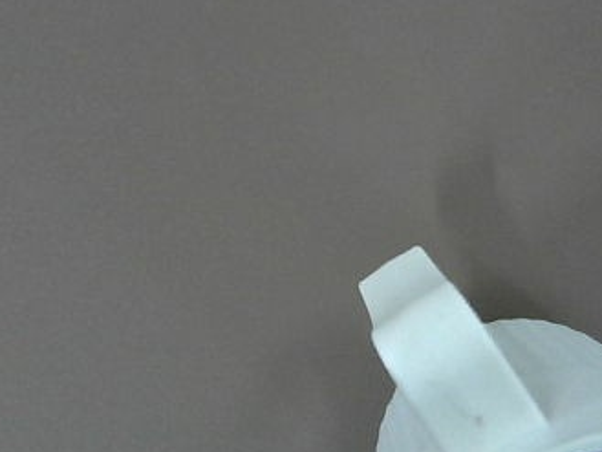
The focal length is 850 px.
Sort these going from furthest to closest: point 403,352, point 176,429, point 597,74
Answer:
point 176,429 > point 597,74 > point 403,352

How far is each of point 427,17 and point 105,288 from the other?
0.392 ft

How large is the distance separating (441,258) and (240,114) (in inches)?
2.79

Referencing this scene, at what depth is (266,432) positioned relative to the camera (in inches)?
10.03

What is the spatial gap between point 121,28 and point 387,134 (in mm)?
80

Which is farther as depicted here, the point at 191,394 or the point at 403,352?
the point at 191,394

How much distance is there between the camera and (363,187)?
242 millimetres

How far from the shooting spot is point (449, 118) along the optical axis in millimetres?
238

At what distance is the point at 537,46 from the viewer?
0.769ft

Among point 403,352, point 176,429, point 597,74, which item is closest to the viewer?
point 403,352

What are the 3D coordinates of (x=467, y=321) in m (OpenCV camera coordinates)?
(0.035, 0.020, 0.177)

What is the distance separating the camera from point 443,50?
235 mm

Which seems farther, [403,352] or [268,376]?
[268,376]

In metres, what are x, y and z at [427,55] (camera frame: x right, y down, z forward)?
(0.036, -0.048, 0.236)

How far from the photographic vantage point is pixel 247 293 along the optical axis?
0.814ft

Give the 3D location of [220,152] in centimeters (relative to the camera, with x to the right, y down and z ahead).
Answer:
(-2.3, -2.1, 24.2)

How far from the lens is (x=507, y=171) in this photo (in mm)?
240

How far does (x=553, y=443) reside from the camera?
169 mm

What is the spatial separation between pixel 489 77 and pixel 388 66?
0.029m

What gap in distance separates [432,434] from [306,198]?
8.8cm

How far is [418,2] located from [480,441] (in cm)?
12.2

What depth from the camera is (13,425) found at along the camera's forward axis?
0.256m
